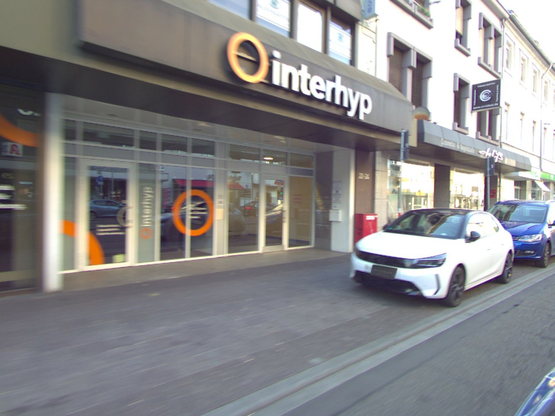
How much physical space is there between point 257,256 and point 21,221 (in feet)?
16.6

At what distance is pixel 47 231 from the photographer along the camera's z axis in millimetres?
5318

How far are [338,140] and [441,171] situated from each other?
787cm

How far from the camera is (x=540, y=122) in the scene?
23553 mm

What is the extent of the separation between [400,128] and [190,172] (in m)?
5.23

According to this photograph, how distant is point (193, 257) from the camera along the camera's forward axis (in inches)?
337

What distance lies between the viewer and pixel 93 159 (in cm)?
701

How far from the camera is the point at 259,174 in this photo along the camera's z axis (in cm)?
986

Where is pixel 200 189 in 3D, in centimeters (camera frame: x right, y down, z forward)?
(-191, -44, 862)

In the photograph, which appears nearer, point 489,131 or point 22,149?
point 22,149

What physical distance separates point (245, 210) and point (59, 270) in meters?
9.13

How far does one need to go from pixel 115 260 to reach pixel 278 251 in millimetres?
4399

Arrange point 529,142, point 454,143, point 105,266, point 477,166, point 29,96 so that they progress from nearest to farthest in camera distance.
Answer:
1. point 29,96
2. point 105,266
3. point 454,143
4. point 477,166
5. point 529,142

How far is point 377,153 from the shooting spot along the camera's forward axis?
10.9m

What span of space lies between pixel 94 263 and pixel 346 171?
703cm

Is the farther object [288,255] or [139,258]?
[288,255]

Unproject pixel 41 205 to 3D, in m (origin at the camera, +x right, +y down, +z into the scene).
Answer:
(-3.55, -0.04, 5.23)

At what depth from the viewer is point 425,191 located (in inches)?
527

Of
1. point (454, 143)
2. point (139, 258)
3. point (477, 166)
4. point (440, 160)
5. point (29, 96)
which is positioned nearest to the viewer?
point (29, 96)

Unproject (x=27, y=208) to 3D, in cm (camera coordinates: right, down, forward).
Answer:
(-405, 1, 564)

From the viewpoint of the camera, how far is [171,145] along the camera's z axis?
9.51 m

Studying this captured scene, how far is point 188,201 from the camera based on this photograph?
32.3 ft

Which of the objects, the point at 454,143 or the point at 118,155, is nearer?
the point at 118,155
